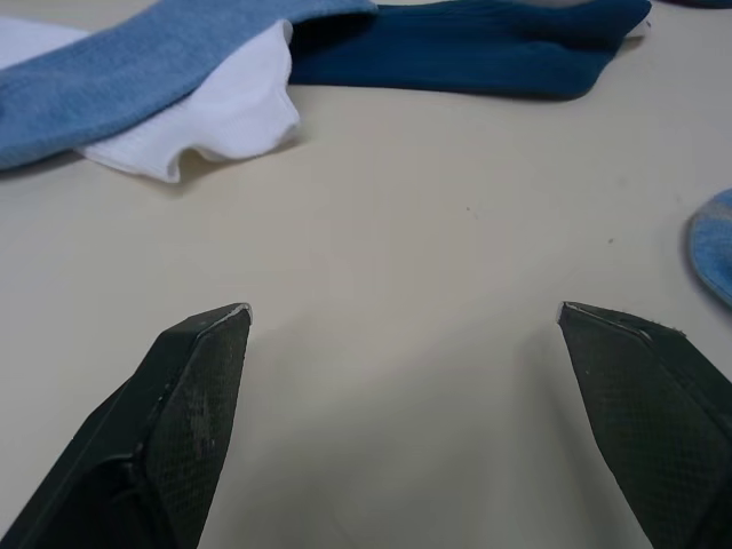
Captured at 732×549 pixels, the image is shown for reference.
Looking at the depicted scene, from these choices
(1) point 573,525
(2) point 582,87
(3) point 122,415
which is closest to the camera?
(3) point 122,415

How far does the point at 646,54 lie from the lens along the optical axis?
8.18 inches

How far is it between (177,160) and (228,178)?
18 mm

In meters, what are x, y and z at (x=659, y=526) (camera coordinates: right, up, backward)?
(0.045, -0.038, -0.068)

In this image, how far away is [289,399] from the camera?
0.107m

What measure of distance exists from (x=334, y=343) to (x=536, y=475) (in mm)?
55

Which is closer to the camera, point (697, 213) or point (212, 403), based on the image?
point (212, 403)

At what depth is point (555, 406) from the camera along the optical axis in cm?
10.3

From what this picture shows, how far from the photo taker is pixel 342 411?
0.107m

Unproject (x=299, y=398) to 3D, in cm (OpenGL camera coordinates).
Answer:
(-1.6, -2.9, -10.8)

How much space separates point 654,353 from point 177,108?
0.606 ft

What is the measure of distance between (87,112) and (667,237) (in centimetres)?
21.4

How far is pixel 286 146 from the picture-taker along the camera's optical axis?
17.5cm

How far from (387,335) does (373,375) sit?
0.012m

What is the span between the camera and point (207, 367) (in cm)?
7.5

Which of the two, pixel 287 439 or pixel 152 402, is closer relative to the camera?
pixel 152 402

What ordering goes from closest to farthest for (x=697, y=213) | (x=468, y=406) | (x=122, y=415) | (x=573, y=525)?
(x=122, y=415)
(x=573, y=525)
(x=468, y=406)
(x=697, y=213)

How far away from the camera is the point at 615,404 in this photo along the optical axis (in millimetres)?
79

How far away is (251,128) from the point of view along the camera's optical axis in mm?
172

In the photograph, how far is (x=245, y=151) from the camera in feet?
0.551

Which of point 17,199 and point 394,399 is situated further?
point 17,199

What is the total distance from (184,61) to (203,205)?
3.43 inches

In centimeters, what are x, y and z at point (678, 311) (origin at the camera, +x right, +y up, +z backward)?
(8.6, -1.0, -12.3)
